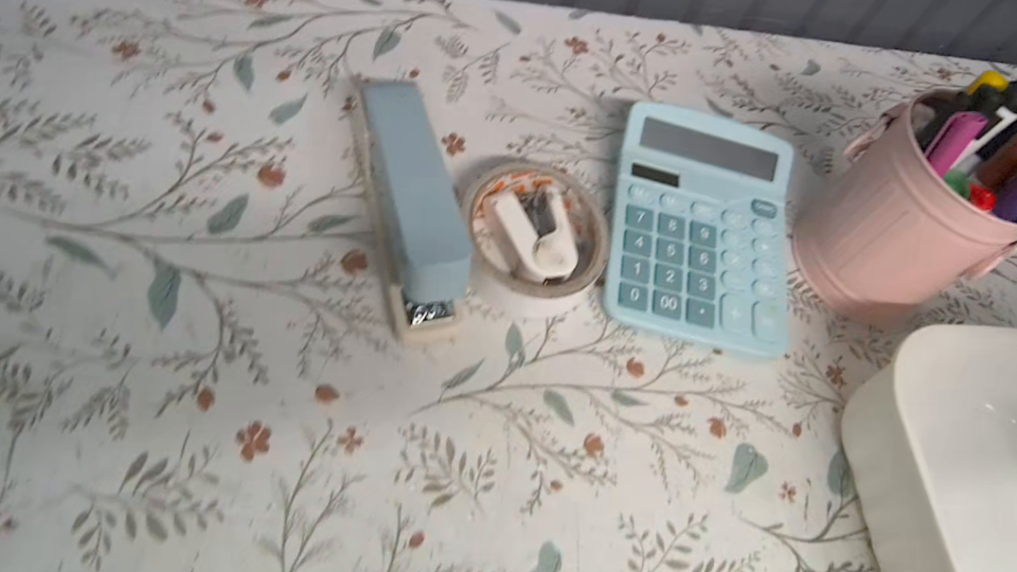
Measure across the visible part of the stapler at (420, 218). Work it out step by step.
True span ≈ 13.9 cm
Edge pixels: (398, 82), (440, 335)
Span in pixels = sqrt((440 - 398)^2 + (335 - 82)^2) = 256 px
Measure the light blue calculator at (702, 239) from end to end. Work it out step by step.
True span ≈ 14.6 cm
Edge pixels: (694, 341), (713, 116)
Span in pixels = sqrt((713 - 694)^2 + (341 - 116)^2) = 226 px
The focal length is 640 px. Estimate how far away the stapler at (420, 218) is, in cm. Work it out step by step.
Depth = focal length * true span / span in pixels = 640 * 13.9 / 256 = 34.8 cm
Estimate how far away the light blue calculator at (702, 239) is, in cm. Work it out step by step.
Depth = focal length * true span / span in pixels = 640 * 14.6 / 226 = 41.3 cm
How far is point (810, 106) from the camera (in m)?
0.530
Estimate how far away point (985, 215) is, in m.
0.333
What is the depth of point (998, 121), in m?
0.339
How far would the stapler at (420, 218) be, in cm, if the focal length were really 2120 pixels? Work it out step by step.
Depth = focal length * true span / span in pixels = 2120 * 13.9 / 256 = 115.1 cm
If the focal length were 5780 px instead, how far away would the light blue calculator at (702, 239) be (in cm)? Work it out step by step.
Depth = focal length * true span / span in pixels = 5780 * 14.6 / 226 = 373.4 cm
